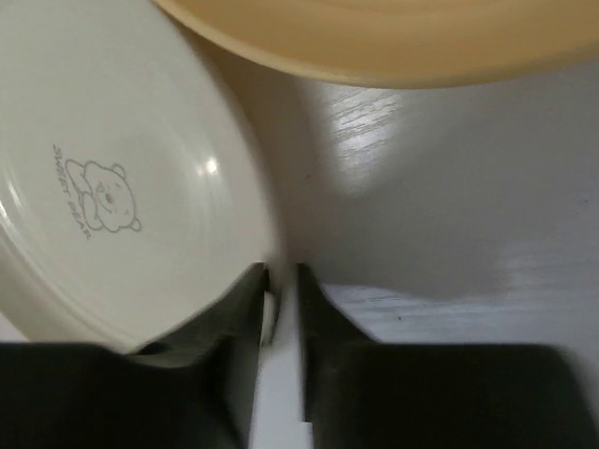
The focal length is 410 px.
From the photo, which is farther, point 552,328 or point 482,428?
point 552,328

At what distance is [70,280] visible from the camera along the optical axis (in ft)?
0.695

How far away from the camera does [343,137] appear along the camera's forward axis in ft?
0.399

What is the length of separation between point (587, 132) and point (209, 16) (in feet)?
0.305

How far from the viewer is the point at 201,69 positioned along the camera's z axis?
0.413 ft

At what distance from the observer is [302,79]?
0.392ft

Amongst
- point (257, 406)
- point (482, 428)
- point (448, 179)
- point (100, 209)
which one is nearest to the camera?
point (482, 428)

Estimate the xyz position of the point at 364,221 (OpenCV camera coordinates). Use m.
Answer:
(0.020, -0.001, 0.129)

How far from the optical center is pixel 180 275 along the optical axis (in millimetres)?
171

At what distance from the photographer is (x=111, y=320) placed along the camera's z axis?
20.9cm

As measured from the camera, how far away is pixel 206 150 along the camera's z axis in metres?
0.138

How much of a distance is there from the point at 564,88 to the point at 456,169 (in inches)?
1.18

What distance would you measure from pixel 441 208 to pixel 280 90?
0.059m

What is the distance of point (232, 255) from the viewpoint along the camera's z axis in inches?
5.98

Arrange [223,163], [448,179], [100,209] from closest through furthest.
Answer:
1. [448,179]
2. [223,163]
3. [100,209]

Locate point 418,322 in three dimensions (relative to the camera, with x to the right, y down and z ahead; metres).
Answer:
(0.039, 0.032, 0.136)

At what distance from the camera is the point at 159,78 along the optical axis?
0.134m

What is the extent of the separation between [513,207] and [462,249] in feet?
0.061

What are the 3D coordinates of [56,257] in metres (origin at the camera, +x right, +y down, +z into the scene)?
(-0.125, 0.017, 0.210)

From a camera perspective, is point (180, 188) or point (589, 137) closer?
point (589, 137)

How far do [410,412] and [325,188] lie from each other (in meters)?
0.103

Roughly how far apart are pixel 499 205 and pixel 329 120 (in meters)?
0.052

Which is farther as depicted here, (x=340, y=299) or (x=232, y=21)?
(x=340, y=299)
